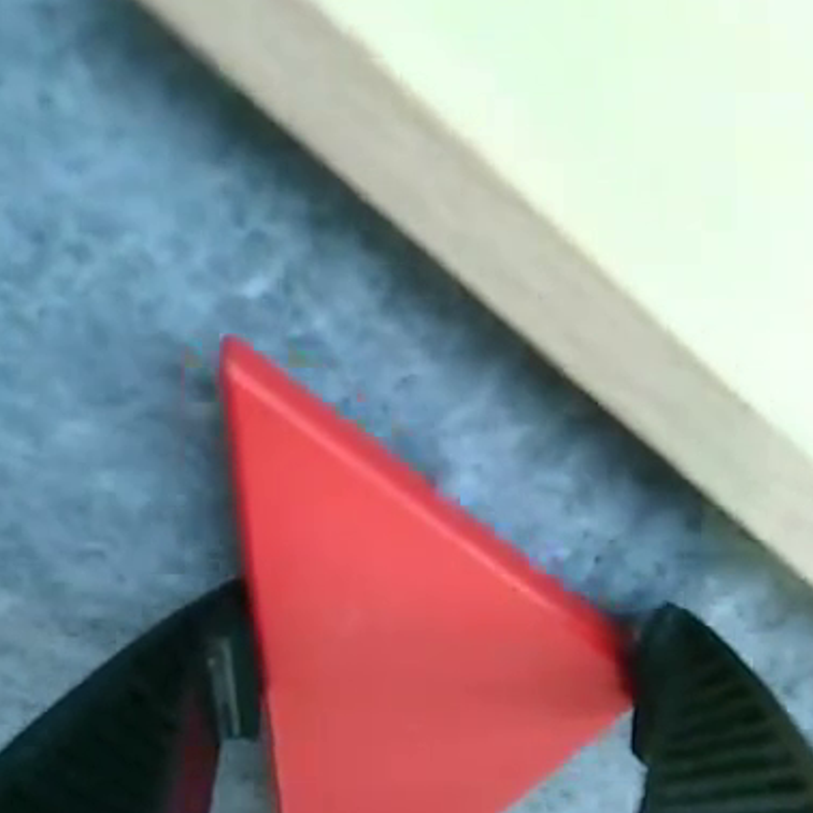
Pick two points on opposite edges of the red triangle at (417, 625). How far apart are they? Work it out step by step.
Actual size ≈ 3.7 cm
Opposite edges: (261, 646), (585, 603)
Apparent size = sqrt((585 - 261)^2 + (646 - 603)^2) = 327 px
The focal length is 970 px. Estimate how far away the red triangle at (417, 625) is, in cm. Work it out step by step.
Depth = focal length * actual size / apparent size = 970 * 3.7 / 327 = 11.0 cm
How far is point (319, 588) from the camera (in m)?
0.104
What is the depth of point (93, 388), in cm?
10.4
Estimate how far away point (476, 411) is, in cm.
10.4
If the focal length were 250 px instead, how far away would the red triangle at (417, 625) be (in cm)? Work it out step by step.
Depth = focal length * actual size / apparent size = 250 * 3.7 / 327 = 2.8 cm
